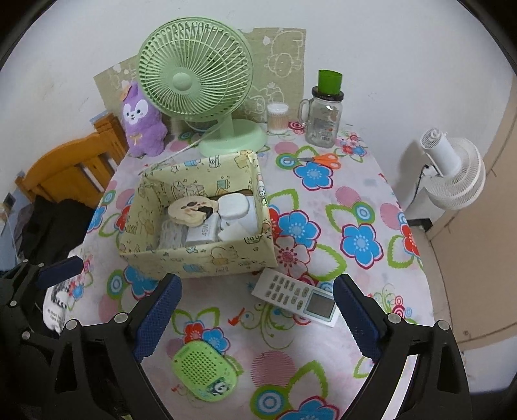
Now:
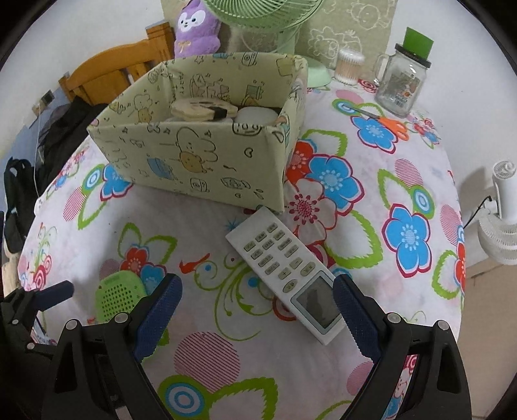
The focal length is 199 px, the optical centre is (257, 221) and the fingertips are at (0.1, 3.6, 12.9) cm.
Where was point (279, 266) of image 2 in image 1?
[289, 297]
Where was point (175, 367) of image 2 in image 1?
[255, 384]
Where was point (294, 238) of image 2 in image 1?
[290, 278]
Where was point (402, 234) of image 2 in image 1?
[354, 244]
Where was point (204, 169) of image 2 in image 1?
[228, 262]
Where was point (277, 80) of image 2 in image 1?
[238, 172]
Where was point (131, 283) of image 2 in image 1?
[200, 347]
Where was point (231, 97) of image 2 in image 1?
[206, 191]
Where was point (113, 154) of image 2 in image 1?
[149, 267]
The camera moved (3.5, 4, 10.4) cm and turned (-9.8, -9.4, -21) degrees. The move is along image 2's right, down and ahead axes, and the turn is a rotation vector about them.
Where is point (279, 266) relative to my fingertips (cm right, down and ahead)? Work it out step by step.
In image 1: (289, 297)
Lens distortion: small
Corrected for the turn = (289, 297) rotated by (9.8, 9.4, 21) degrees = (297, 274)
Disparity in x = 297 - 279 = 18 px
Pixels from centre = 297 - 257 = 40 px
Depth = (focal length × move right - pixels from centre × move ahead) / disparity = (199 × 3.5 - 40 × 10.4) / 18 = (696.5 - 416) / 18 = 280.5 / 18 = 15.6 cm
Right of the camera = (x - centre x) × depth / focal length = (279 - 257) × 15.6 / 199 = 1.7 cm
Down from the camera = (y - centre y) × depth / focal length = (266 - 221) × 15.6 / 199 = 3.5 cm
Offset = (right, down, depth) - fingertips = (1.7, 3.5, 15.6) - (0.1, 3.6, 12.9) = (1.6, -0.1, 2.7) cm
Between the fingers? no
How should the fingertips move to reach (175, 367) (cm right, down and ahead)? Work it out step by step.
In image 1: (255, 384)
Lens distortion: significant, but it mostly cancels in the depth
Corrected for the turn = (255, 384) rotated by (9.8, 9.4, 21) degrees = (240, 329)
Disparity in x = 240 - 175 = 65 px
Pixels from centre = 240 - 257 = -17 px
Depth = (focal length × move right - pixels from centre × move ahead) / disparity = (199 × 3.5 - (-17) × 10.4) / 65 = (696.5 - (-176.8)) / 65 = 873.3 / 65 = 13.4 cm
Right of the camera ≈ -7.4 cm
Down from the camera ≈ 13.4 cm
Offset = (right, down, depth) - fingertips = (-7.4, 13.4, 13.4) - (0.1, 3.6, 12.9) = (-7.5, 9.8, 0.5) cm
Between the fingers? no
